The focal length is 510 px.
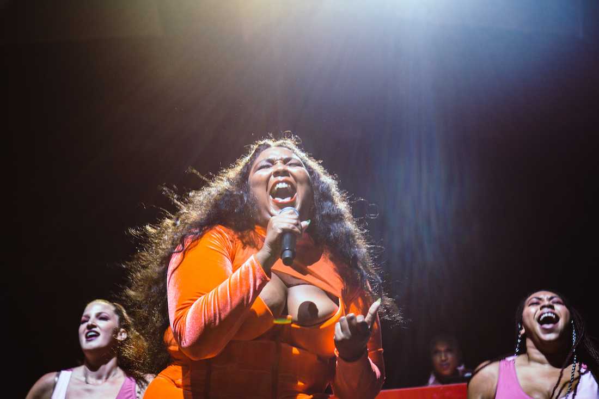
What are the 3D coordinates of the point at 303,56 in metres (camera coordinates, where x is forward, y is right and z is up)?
(3.04, 0.02, 0.84)

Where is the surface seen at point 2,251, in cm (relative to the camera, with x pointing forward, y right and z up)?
(297, -172, -30)

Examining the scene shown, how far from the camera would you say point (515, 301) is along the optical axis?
3.86 m

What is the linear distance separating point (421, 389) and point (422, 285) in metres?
1.15

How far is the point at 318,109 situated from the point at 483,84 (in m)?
1.11

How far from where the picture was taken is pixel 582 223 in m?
3.56

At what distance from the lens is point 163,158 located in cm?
304

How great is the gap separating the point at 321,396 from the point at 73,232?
2.07 metres

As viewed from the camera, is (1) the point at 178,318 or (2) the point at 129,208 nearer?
(1) the point at 178,318

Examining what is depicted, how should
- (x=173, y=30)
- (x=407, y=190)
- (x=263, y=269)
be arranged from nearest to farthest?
(x=263, y=269)
(x=173, y=30)
(x=407, y=190)

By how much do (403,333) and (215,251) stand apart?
2828 mm

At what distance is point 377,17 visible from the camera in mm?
2979

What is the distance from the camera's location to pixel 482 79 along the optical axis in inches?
130

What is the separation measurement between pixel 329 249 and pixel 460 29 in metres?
1.83

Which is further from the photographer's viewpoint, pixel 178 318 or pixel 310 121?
pixel 310 121

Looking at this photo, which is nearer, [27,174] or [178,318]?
[178,318]

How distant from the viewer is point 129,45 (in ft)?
9.36

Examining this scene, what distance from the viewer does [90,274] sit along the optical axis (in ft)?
10.6

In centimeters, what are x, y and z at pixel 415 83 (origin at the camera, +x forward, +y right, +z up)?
(322, 73, 73)

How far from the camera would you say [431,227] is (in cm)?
353

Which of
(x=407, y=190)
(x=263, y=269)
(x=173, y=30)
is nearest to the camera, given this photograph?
(x=263, y=269)

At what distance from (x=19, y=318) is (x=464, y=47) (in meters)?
3.27

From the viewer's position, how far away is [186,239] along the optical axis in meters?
1.75
